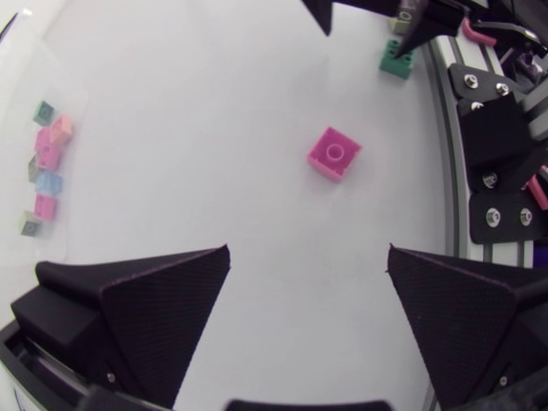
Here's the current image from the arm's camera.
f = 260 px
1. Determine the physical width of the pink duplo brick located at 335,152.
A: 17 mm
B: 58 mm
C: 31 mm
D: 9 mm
C
